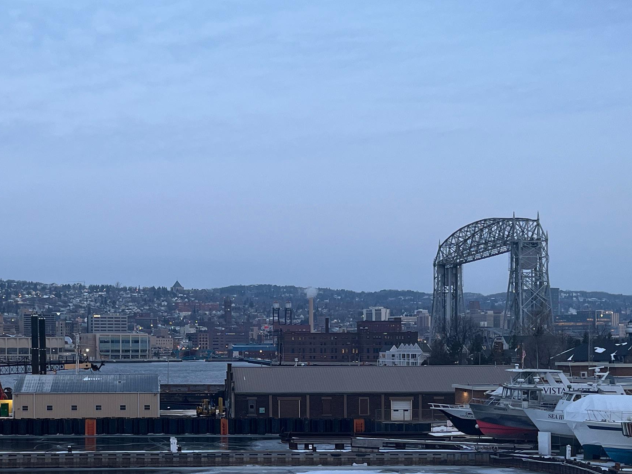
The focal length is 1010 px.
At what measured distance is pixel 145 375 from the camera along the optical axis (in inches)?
2341

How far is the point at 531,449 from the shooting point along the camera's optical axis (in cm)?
5027

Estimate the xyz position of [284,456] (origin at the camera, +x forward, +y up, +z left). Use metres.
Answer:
(43.34, -9.57, 1.37)

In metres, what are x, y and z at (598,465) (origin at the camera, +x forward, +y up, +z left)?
(43.30, -9.64, -11.71)

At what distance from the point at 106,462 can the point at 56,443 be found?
29.1 ft

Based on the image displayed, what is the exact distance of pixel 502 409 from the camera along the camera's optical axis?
182ft

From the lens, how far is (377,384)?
61.0 meters

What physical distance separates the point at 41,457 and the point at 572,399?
2777 cm

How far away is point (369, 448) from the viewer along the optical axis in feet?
161

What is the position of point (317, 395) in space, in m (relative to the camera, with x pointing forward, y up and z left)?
(59.16, -9.40, -0.08)

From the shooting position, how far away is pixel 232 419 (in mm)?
57258

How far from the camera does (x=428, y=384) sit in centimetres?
6281

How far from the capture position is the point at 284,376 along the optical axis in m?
61.0

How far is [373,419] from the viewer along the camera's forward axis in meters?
59.4
